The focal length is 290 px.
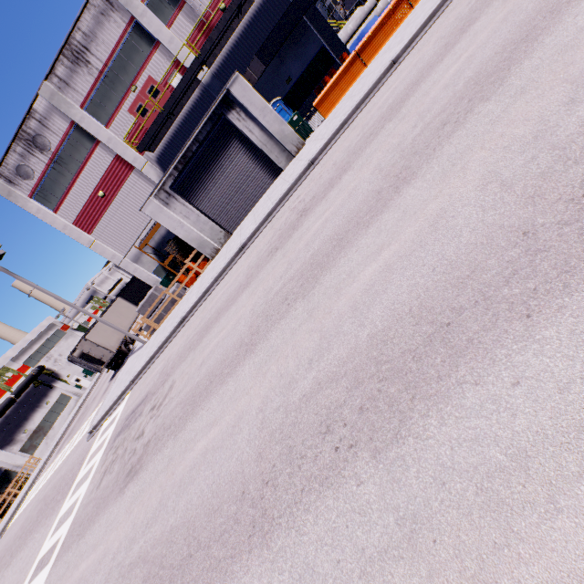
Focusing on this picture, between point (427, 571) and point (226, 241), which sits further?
point (226, 241)

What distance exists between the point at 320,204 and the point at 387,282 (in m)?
5.39

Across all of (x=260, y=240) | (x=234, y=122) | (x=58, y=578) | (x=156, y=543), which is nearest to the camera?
(x=156, y=543)

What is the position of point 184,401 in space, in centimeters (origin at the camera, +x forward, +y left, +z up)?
(845, 310, -318)

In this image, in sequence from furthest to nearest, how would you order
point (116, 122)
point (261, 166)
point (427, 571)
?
point (116, 122) → point (261, 166) → point (427, 571)

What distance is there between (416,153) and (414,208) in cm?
193

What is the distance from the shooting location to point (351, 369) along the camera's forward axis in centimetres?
404

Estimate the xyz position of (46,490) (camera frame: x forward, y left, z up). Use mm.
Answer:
(18984, 15988, -12903)

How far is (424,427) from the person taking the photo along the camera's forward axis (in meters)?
2.84

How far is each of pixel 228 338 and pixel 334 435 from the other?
18.3 ft

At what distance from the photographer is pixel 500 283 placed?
3086 millimetres

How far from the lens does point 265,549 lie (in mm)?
3441

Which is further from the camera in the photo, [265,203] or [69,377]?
[69,377]

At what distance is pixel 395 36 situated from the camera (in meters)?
14.3

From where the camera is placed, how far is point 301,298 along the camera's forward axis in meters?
6.47

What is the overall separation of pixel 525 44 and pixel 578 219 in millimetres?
4880

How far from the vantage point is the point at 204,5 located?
63.5ft

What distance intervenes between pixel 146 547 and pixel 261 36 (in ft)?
90.4

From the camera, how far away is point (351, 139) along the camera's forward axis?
10820 mm

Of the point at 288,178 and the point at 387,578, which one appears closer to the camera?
the point at 387,578

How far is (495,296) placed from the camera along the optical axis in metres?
3.04

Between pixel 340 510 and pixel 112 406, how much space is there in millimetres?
18075

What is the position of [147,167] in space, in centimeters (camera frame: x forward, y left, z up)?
(2281, 1130, 973)
